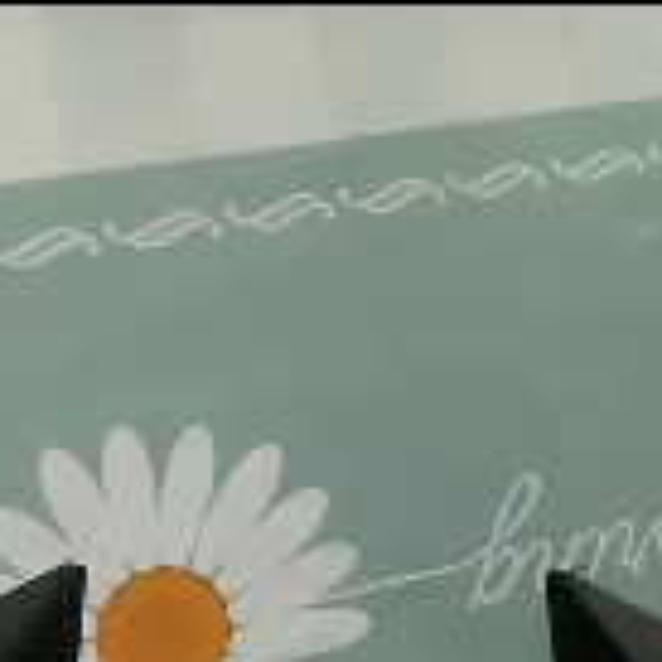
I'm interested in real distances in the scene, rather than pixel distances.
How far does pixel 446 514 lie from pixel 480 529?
0.012m

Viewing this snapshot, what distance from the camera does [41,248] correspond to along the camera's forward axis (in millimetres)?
318

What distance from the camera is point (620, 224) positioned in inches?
14.70

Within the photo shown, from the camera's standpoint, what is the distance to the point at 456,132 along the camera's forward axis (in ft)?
1.176

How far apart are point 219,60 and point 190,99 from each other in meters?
0.014

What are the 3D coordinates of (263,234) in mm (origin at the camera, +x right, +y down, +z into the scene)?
(-19, -28, 338)

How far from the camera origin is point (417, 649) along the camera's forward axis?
341 millimetres

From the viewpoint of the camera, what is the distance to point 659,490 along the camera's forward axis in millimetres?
370

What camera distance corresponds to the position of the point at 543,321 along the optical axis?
1.189 ft

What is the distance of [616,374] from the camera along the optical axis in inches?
14.51

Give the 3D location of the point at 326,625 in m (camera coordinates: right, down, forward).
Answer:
(-0.001, 0.086, 0.332)

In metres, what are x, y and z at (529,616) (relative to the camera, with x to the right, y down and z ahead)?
(0.061, 0.088, 0.352)

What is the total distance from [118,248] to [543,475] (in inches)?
5.74

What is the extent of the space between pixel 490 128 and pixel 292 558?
14.4 cm

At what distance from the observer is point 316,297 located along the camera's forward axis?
0.341 metres

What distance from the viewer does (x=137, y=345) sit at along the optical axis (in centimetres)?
32.4

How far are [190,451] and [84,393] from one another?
0.034 metres

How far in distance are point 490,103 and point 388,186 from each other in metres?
0.043
